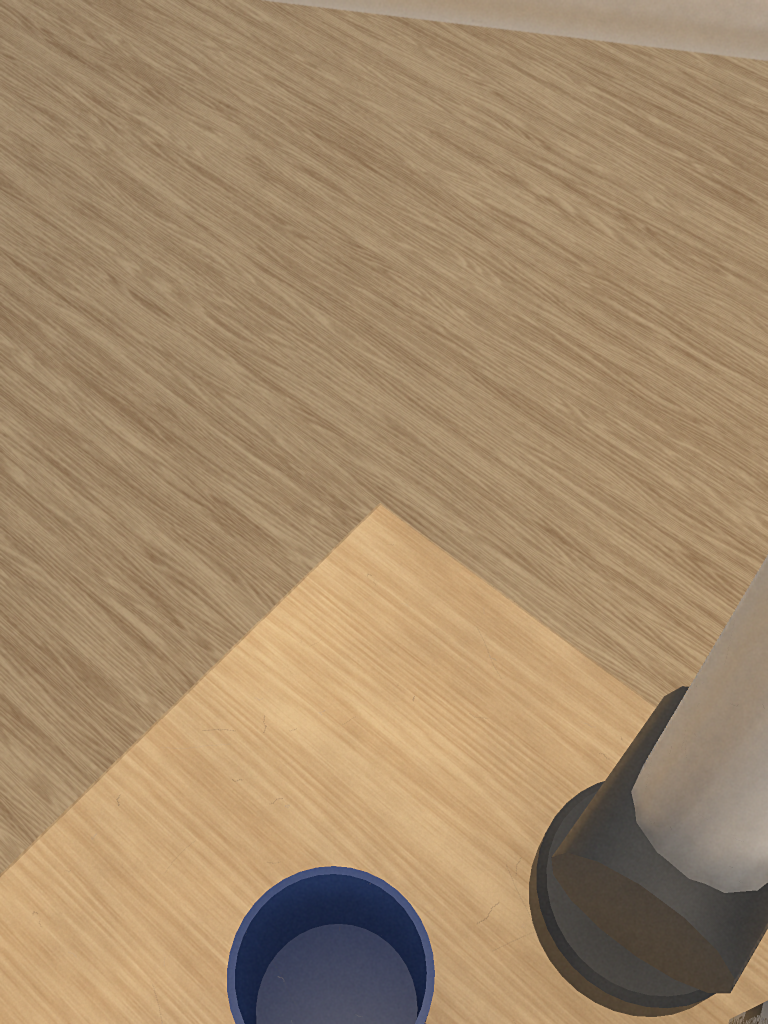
how far is it point (x=149, y=480) to point (x=257, y=920)
Give it in m. Around 1.319 metres.
At what distance from the camera does point (x=419, y=207) appear in m? Around 2.007 metres.
Depth reading at point (x=298, y=935) in m? Around 0.507 metres.
Work out which of point (x=149, y=480) and point (x=405, y=917) is closer to the camera. Point (x=405, y=917).
I want to know how far point (x=257, y=920) is from the camera. Give it in m. Around 0.431 metres.
From where this photo was taken, how far away is point (x=288, y=167) in m? Around 2.056 metres.
Guess how far point (x=627, y=814) is from the lens. Give it in m. Around 0.399 metres.
